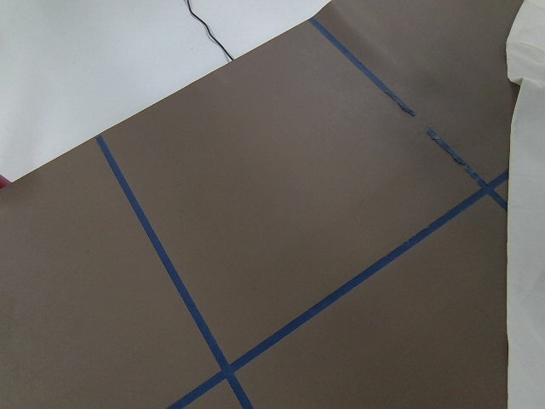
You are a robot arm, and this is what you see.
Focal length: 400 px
From the viewpoint of this photo, point (186, 142) is 58.9 cm away.
Of point (286, 316) and point (199, 69), the one farther from the camera is point (199, 69).
From the lens, point (88, 111) is about 74.6 cm away.
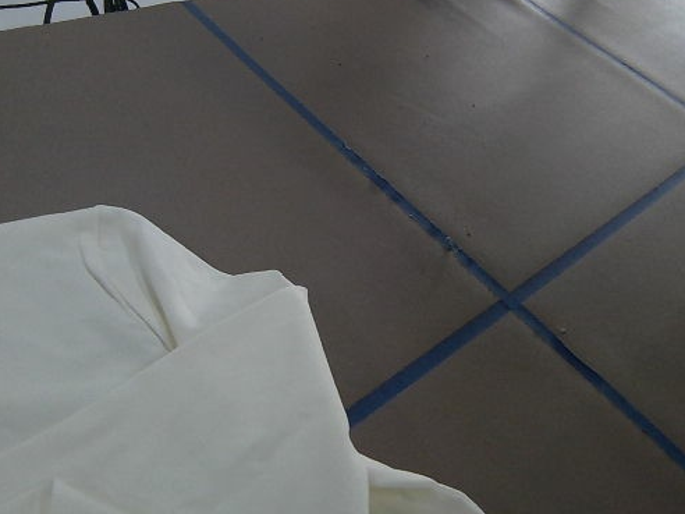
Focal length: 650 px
From the viewpoint of this photo, point (326, 362) is 33.6 cm away.
Of point (572, 9) and point (659, 449), the one farther from the camera is point (572, 9).
From the lens, point (358, 449) is about 32.9 cm away.
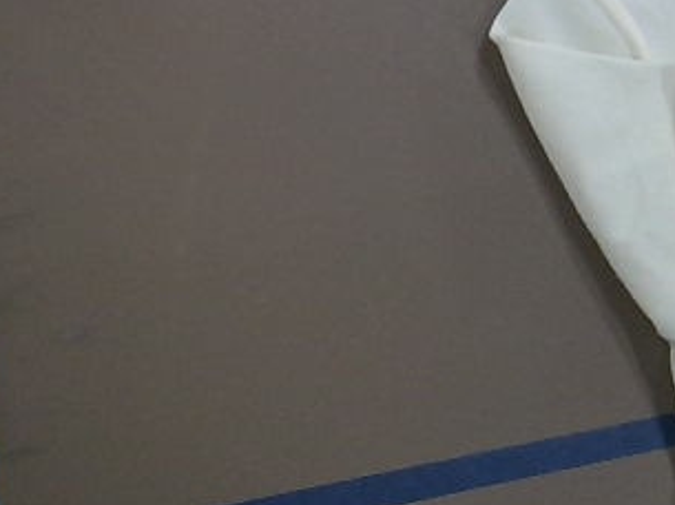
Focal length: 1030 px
From the viewpoint of this photo, point (421, 191) is 33.0 cm away.
Of point (669, 158) and point (94, 342), the one farther from the camera is point (669, 158).
From the lens, point (656, 153) is about 34.7 cm away.
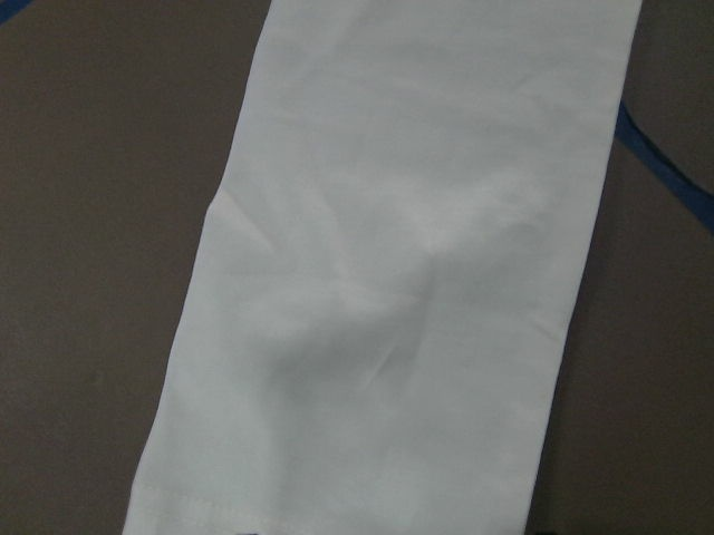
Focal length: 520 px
From the viewpoint of this photo, point (425, 512) is 15.5 cm away.
From the lens, point (220, 401) is about 17.0 cm away.
